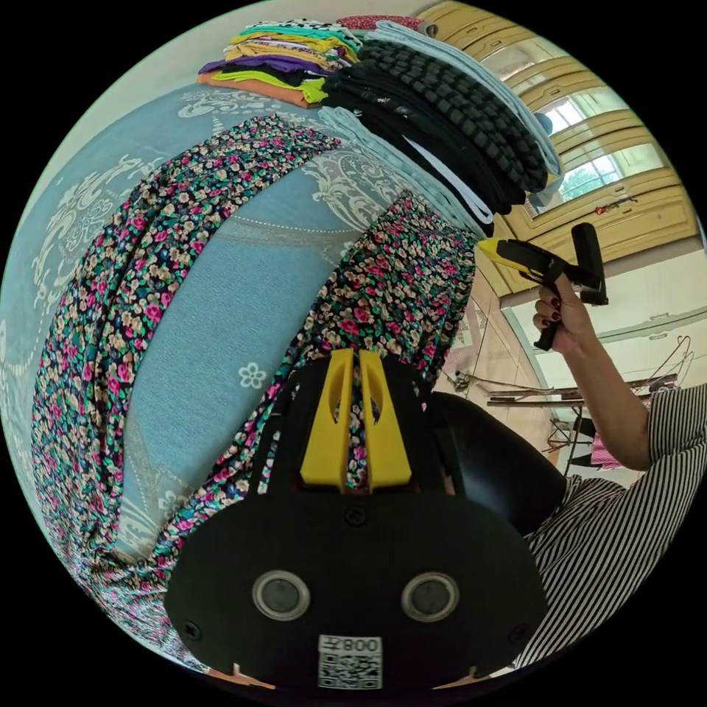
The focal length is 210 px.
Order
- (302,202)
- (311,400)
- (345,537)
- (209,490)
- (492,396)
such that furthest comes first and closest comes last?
(492,396)
(302,202)
(209,490)
(311,400)
(345,537)

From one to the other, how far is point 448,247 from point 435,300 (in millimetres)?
119

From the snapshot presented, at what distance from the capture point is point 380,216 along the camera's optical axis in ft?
0.825

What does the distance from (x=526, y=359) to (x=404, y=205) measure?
206.2cm

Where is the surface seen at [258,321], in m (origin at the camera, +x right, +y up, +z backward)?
(-0.091, 0.034, -0.176)

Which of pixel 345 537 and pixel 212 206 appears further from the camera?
pixel 212 206

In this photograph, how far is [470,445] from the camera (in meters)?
0.242

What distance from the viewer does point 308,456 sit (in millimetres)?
67

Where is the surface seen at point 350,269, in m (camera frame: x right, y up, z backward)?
(-0.008, 0.098, -0.216)

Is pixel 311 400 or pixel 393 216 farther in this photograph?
pixel 393 216

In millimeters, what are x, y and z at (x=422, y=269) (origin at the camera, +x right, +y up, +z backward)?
(88, 123, -260)

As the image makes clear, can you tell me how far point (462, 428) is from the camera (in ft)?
0.828

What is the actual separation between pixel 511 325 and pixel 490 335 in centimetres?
40.8

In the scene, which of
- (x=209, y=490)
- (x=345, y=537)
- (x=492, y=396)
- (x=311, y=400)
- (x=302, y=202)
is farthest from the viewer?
(x=492, y=396)

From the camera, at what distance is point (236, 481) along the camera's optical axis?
0.140 metres

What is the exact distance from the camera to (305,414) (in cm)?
8.1

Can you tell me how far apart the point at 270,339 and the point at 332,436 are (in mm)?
134

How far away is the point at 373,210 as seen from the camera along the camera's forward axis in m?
0.255

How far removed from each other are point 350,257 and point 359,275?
2.3cm

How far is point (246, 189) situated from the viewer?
0.174 metres

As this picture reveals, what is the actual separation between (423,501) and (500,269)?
1706 mm

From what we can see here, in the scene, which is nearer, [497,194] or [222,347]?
[222,347]

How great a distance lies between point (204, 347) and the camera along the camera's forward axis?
0.500ft
